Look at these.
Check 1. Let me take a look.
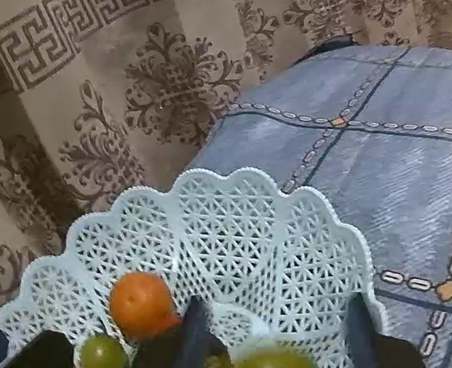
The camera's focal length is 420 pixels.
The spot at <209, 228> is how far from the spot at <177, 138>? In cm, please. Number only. 20.7
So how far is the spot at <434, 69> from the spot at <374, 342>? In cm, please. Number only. 33.4
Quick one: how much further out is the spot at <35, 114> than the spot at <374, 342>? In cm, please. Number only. 17.8
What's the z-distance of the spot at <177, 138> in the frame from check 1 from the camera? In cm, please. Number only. 44.0
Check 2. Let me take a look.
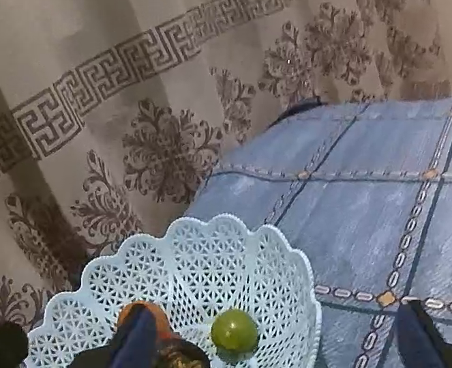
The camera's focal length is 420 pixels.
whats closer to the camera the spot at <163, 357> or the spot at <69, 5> spot at <163, 357>
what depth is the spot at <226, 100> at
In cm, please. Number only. 57.5
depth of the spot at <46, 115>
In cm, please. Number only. 31.6
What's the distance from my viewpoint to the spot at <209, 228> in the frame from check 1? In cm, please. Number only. 25.0
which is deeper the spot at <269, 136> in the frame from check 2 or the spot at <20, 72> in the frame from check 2 spot at <269, 136> in the frame from check 2
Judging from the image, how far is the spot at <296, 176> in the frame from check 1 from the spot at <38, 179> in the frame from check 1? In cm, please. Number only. 21.8
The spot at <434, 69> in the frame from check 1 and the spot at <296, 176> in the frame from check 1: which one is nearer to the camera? spot at <296, 176> in the frame from check 1
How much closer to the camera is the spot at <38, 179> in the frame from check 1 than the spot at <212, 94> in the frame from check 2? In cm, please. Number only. 13.4
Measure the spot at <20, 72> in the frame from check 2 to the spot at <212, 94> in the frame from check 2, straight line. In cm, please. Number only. 22.9
